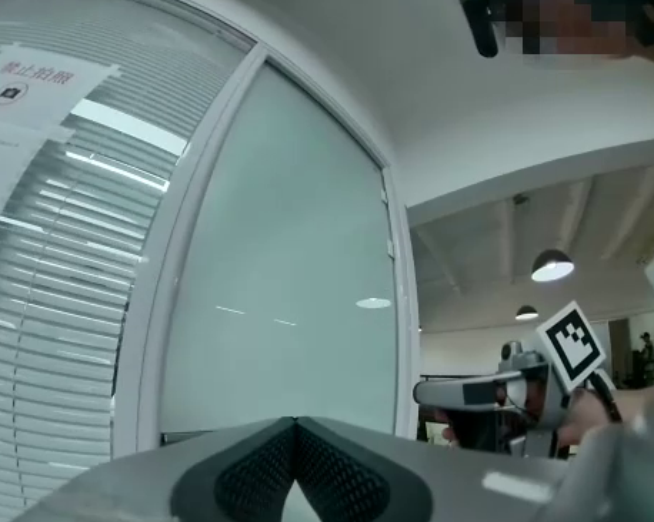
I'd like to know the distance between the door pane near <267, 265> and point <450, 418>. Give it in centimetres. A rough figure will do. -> 43 centimeters.
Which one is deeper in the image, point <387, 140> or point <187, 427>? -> Point <387, 140>.
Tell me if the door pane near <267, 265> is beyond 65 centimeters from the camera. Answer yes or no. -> No.
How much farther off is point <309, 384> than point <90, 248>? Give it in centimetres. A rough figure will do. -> 27 centimeters.
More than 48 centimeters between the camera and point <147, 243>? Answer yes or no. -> No.
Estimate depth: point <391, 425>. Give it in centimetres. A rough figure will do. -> 72 centimeters.
